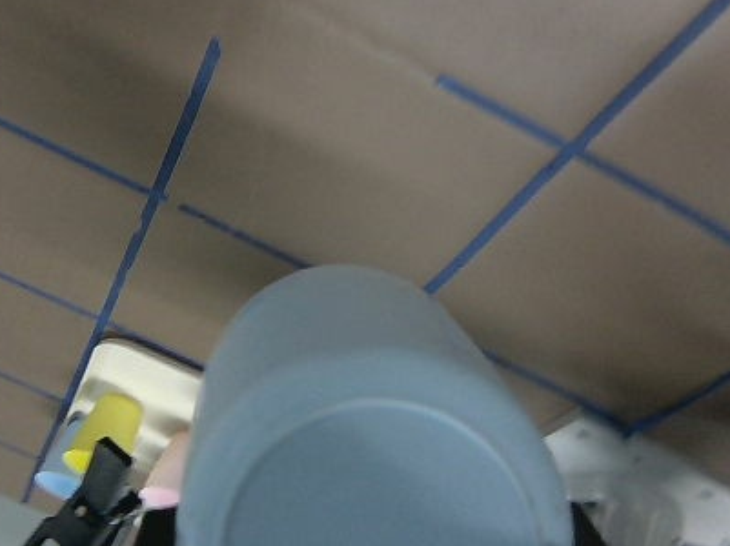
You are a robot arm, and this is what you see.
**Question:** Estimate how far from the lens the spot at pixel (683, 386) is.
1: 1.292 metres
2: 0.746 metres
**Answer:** 2: 0.746 metres

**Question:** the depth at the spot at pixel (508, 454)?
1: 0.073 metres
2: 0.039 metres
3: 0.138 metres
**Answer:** 3: 0.138 metres

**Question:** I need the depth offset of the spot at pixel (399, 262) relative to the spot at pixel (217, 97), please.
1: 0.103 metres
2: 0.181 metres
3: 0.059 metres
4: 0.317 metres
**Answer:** 1: 0.103 metres

